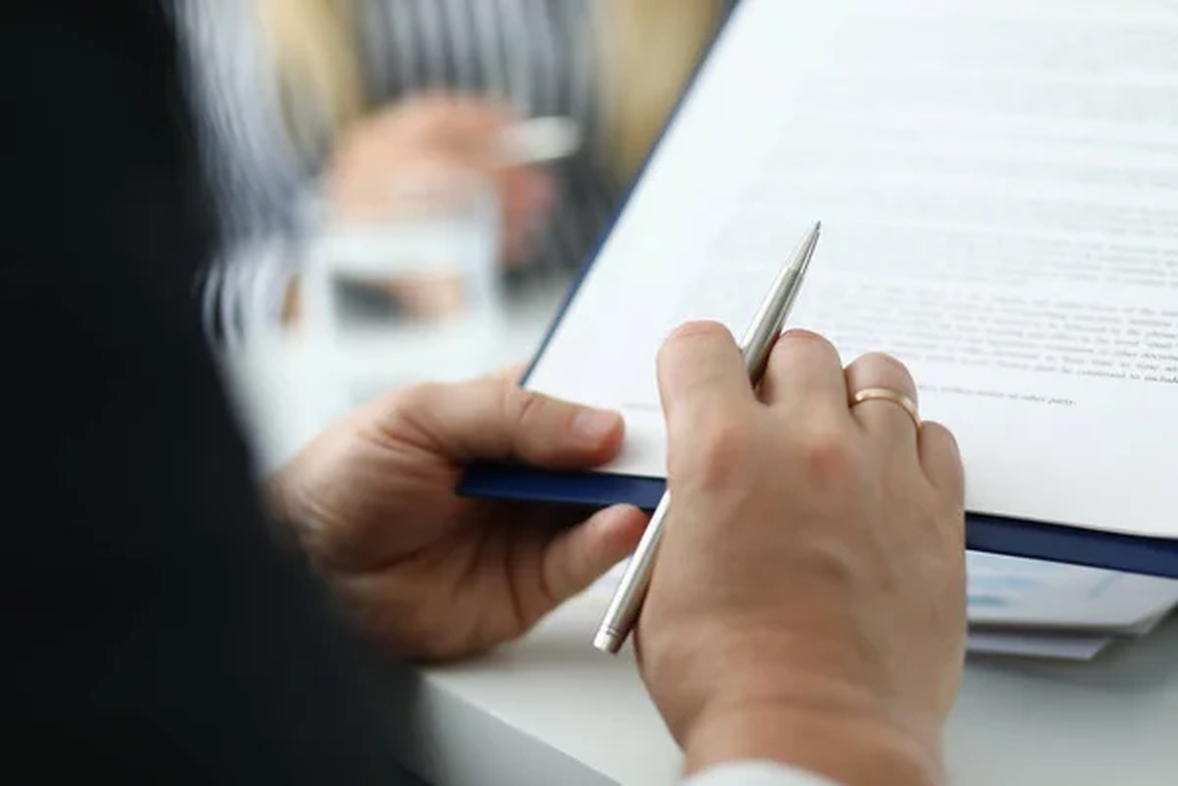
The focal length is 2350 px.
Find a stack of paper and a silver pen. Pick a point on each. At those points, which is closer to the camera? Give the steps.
Stack of paper: pixel (1059, 608), depth ≈ 79.2 cm
Silver pen: pixel (656, 525), depth ≈ 69.6 cm
Depths: 69.6 < 79.2
Answer: silver pen
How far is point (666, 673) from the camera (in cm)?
67.3
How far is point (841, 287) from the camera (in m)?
0.77
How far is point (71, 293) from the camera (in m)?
0.52
